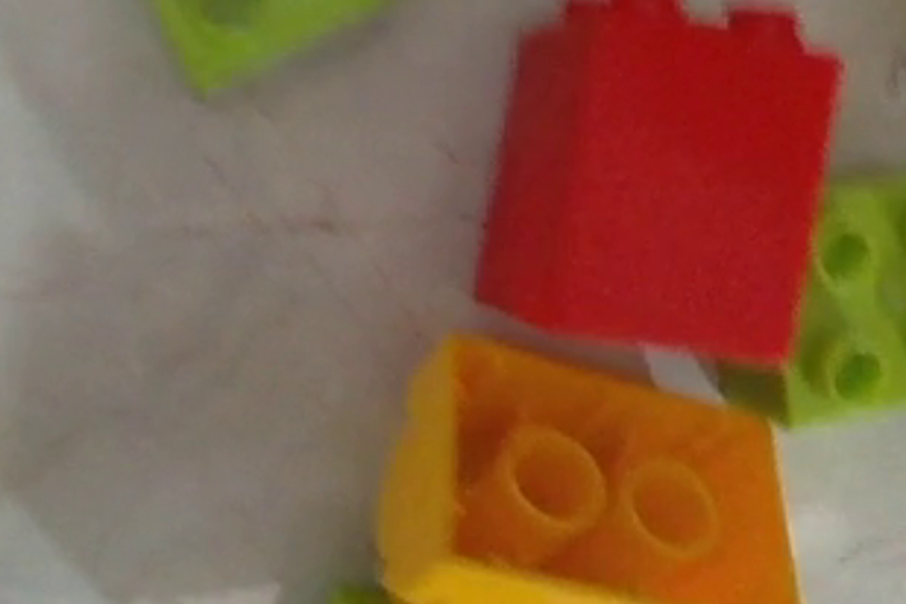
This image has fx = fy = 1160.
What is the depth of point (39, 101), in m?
0.149
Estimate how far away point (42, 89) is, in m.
0.149
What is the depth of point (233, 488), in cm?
15.8
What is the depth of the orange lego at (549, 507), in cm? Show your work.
Real span ≈ 5.0 cm
Edges: (389, 475), (789, 555)
Span in pixels = sqrt((789 - 389)^2 + (555 - 475)^2) = 408 px
Distance = focal length * real span / span in pixels = 1160 * 5.0 / 408 = 14.2 cm
